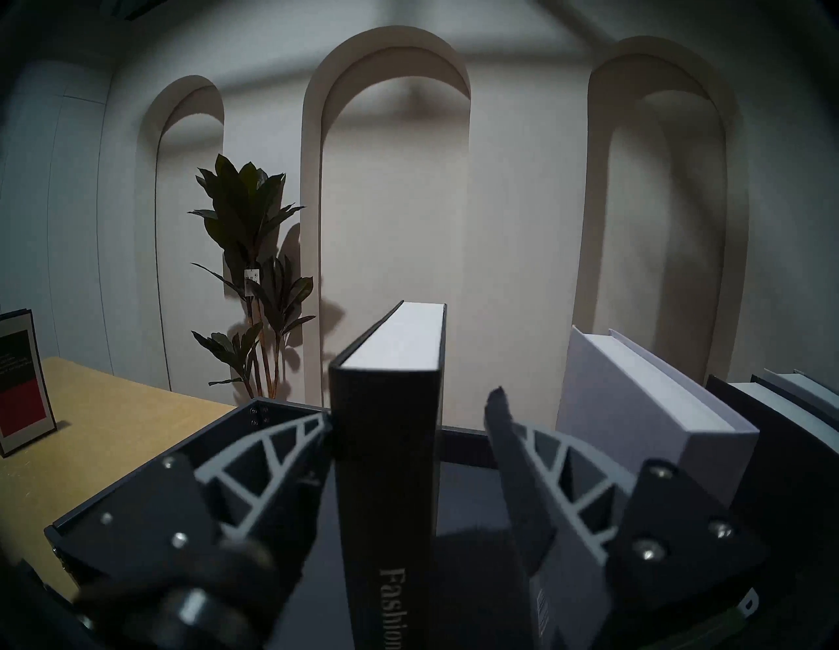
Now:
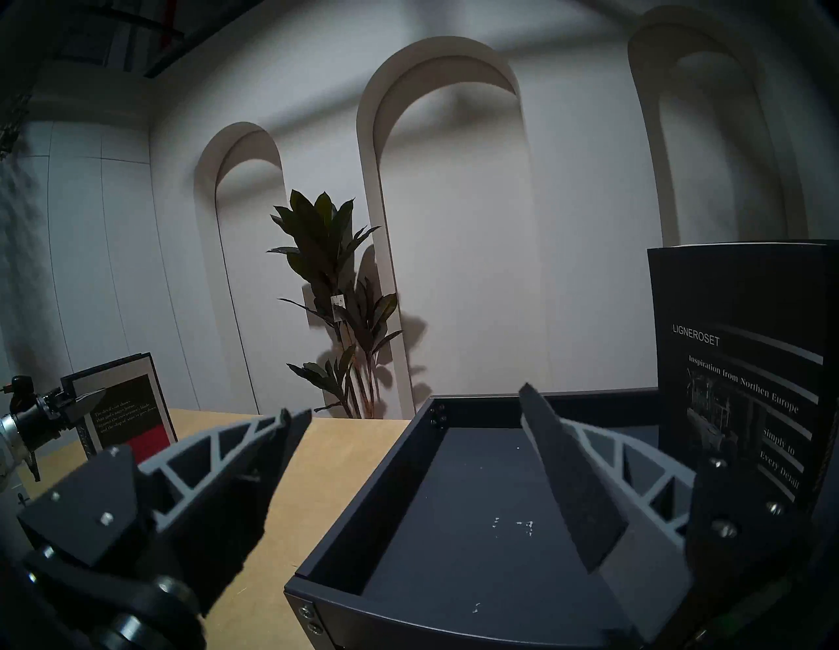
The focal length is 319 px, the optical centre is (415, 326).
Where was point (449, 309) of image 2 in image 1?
[369, 302]
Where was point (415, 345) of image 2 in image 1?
[331, 332]
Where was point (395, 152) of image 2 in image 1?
[341, 133]
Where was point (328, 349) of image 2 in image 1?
[240, 322]
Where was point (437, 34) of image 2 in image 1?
[403, 23]
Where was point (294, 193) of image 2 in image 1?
[220, 158]
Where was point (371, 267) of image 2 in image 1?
[294, 246]
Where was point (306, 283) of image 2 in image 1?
[223, 251]
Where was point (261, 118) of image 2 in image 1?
[214, 74]
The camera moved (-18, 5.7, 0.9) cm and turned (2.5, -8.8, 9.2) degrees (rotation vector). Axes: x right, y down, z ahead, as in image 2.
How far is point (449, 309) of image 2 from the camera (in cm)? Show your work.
Match in image 1: (369, 302)
Lens distortion: small
With the camera's turn undone = (369, 302) rotated by (-2.5, 8.8, -9.2) degrees = (416, 320)
Disparity in x = 416 − 449 = -33 px
Pixels from centre = 416 − 415 = 1 px
Depth = (focal length × move right − pixels from centre × move ahead) / disparity = (319 × (-18) − 1 × 0.9) / (-33) = (-5742 − 0.9) / (-33) = -5742.9 / (-33) = 174.0 cm
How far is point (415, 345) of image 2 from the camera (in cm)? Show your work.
Match in image 1: (331, 332)
Lens distortion: small
With the camera's turn undone = (331, 332) rotated by (-2.5, 8.8, -9.2) degrees = (384, 355)
Disparity in x = 384 − 415 = -31 px
Pixels from centre = 384 − 415 = -31 px
Depth = (focal length × move right − pixels from centre × move ahead) / disparity = (319 × (-18) − (-31) × 0.9) / (-31) = (-5742 − (-27.9)) / (-31) = -5714.1 / (-31) = 184.3 cm
